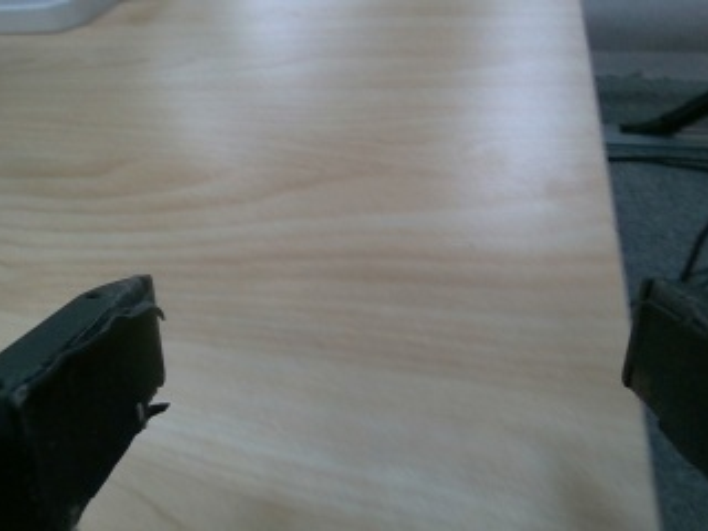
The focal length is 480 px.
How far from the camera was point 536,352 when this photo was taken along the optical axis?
129mm

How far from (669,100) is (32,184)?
1479 mm

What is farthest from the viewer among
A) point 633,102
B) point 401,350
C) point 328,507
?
point 633,102

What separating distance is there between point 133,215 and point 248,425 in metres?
0.107

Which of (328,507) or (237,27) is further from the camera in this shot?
(237,27)

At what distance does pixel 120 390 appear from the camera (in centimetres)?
7.6

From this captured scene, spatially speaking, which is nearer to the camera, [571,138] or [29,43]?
[571,138]

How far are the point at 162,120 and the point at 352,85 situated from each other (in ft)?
0.314

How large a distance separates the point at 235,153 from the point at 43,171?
91mm

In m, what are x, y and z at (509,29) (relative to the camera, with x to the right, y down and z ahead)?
(0.085, -0.128, 0.261)

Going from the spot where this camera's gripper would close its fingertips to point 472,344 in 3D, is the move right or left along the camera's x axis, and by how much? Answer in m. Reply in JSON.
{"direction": "right", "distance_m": 0.024}

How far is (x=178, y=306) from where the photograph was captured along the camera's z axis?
155mm

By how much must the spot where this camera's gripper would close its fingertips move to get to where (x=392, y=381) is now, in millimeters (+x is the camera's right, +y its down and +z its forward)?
(2, 25, 16)

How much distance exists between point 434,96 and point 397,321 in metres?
0.128

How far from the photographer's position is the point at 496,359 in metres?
0.129

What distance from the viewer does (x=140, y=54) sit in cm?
29.5

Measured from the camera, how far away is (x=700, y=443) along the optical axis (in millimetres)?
75

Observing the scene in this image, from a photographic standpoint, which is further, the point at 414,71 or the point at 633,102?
the point at 633,102

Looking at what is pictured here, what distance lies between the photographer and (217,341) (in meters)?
0.144

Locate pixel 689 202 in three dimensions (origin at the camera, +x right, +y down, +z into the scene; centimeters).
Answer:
(71.4, -13.4, 101.8)

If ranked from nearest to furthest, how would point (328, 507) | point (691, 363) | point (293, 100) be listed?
point (691, 363) < point (328, 507) < point (293, 100)

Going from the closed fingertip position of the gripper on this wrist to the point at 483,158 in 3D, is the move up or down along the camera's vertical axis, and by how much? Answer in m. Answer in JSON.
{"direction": "up", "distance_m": 0.048}

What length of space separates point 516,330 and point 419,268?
0.117ft

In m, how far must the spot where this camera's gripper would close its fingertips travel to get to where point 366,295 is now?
0.037

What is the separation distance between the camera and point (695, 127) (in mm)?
1183

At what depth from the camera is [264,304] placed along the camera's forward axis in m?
0.151

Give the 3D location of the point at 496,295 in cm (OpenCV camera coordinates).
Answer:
(4.3, 0.9, 14.3)
